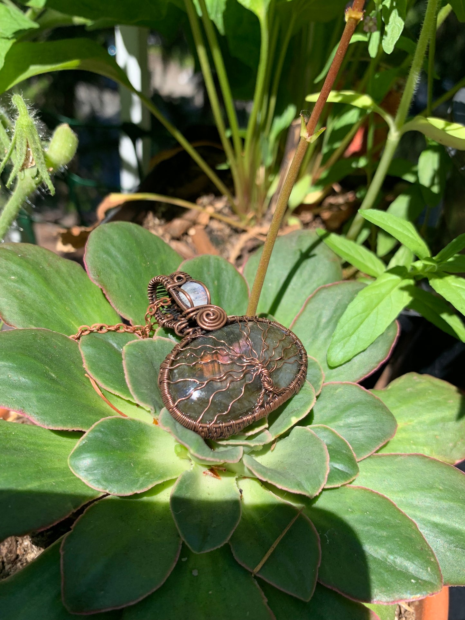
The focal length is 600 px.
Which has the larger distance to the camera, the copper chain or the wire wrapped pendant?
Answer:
The copper chain
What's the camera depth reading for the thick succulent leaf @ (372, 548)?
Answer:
Approximately 6.4 inches
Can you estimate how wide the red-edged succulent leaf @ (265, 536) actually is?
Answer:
Approximately 0.9 inches
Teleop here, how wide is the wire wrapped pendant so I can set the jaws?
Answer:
Approximately 1.5 inches
